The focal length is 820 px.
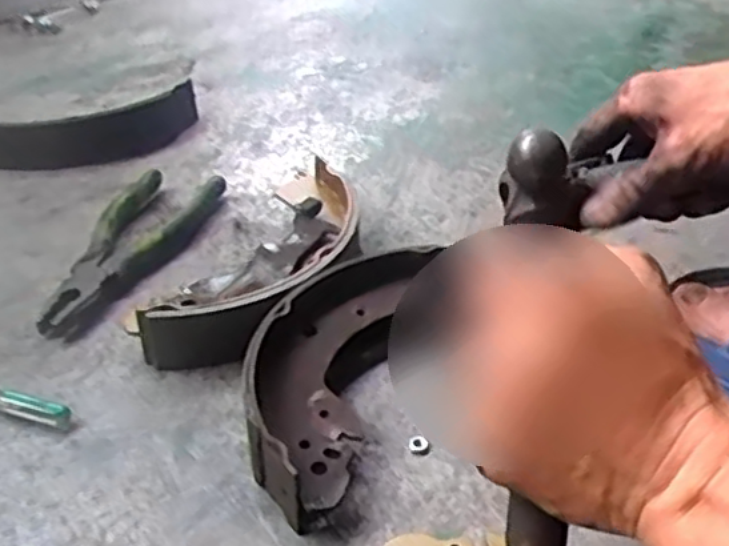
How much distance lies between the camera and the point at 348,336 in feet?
1.56

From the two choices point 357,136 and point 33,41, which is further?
point 33,41

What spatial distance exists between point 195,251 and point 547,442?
0.35 metres

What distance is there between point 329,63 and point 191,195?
1.138 ft

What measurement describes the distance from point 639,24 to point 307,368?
712 millimetres

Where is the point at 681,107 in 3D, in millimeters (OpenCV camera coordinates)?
(167, -88, 436)

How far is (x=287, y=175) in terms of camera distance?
0.69m

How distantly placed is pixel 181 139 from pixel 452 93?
0.27 meters

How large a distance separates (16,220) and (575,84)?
0.55m

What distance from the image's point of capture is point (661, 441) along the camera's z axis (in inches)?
10.98

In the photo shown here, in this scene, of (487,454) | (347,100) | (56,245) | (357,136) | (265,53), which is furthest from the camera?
(265,53)

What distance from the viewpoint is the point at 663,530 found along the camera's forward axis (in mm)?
277

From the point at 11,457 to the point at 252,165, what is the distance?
1.124 ft

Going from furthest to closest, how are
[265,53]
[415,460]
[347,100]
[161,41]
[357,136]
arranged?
[161,41] > [265,53] > [347,100] > [357,136] > [415,460]

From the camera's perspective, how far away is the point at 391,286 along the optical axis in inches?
20.15

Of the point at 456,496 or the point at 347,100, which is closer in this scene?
the point at 456,496

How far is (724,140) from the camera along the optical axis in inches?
16.71

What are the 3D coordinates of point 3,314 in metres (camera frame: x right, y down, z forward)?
(-0.224, 0.026, 0.509)

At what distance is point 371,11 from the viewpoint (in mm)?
1127

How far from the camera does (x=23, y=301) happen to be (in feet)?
1.70

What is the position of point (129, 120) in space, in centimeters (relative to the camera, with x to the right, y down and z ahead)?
(-20.2, -13.1, 70.7)

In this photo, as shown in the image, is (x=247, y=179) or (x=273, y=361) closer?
(x=273, y=361)

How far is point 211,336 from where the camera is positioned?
472 mm
